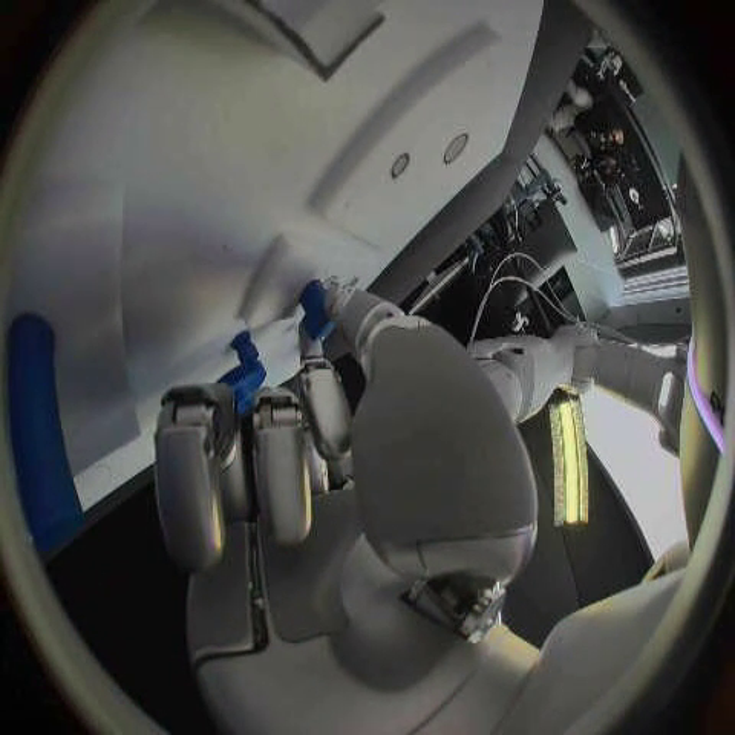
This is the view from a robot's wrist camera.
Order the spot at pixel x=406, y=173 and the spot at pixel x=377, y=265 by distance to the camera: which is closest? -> The spot at pixel x=406, y=173.
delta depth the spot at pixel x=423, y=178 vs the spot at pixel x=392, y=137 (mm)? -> Approximately 42 mm.
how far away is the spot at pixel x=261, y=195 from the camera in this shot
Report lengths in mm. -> Approximately 60 mm.
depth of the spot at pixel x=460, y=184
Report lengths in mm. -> Approximately 153 mm.
